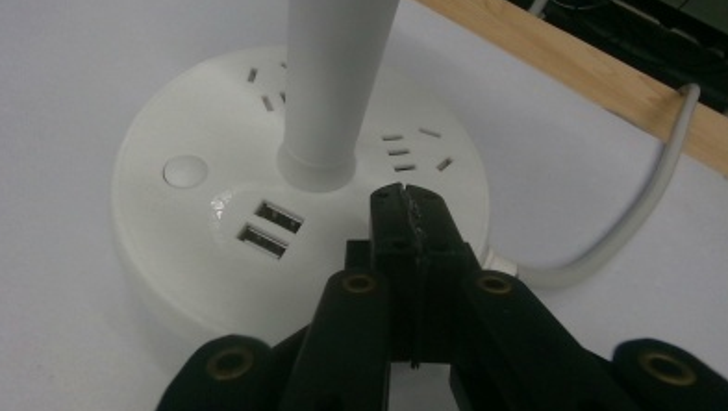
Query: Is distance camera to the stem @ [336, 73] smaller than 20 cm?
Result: yes
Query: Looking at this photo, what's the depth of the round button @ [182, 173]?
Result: around 11.4 cm
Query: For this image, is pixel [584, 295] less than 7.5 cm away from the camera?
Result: no
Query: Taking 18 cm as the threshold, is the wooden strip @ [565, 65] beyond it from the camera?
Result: yes
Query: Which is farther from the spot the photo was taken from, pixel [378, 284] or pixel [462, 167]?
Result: pixel [462, 167]
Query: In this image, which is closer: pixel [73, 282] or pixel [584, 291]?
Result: pixel [73, 282]
